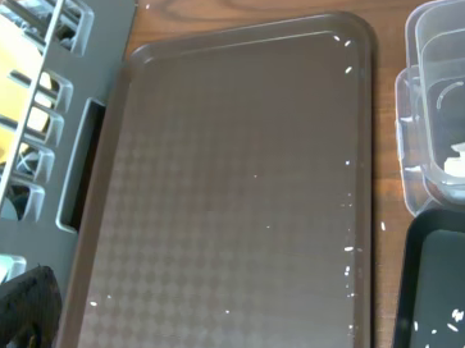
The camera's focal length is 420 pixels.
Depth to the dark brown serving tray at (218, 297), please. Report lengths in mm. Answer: 374 mm
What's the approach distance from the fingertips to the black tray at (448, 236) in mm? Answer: 194 mm
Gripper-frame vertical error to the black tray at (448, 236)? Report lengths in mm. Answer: down by 121 mm
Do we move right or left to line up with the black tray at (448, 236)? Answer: right
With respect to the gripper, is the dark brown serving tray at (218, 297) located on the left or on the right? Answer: left
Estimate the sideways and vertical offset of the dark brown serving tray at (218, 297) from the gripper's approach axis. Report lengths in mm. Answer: left by 38 mm, then down by 203 mm
